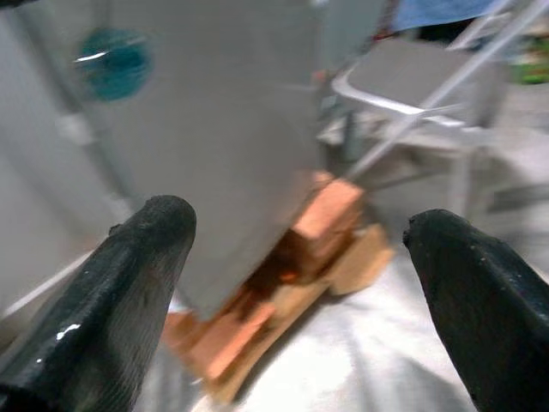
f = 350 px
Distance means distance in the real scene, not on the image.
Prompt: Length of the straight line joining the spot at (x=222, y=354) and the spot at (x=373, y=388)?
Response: ~33.0 cm.

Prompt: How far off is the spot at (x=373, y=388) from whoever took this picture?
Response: ~73.7 cm.

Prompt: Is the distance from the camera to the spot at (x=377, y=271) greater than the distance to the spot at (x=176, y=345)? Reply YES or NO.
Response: YES.

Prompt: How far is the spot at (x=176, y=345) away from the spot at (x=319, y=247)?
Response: ~37.8 cm.

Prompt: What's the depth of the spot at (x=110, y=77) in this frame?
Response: ~33.6 cm.

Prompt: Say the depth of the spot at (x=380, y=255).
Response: ~94.0 cm.

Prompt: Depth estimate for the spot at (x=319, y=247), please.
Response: ~82.2 cm.

